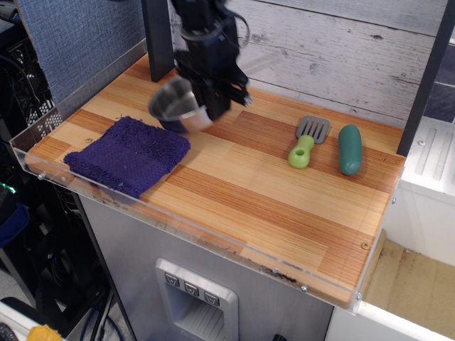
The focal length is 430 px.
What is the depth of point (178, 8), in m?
0.386
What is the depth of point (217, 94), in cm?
44.3
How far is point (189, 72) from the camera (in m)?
0.464
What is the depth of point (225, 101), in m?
0.476
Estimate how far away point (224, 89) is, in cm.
44.1
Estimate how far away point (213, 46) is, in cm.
41.1
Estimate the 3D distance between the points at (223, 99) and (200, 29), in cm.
9.3
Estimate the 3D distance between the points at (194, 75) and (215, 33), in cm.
6.8
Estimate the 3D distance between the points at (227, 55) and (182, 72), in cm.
6.3
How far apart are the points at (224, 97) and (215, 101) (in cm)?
1.2
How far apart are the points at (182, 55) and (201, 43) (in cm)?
5.6
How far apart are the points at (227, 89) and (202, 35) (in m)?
0.065
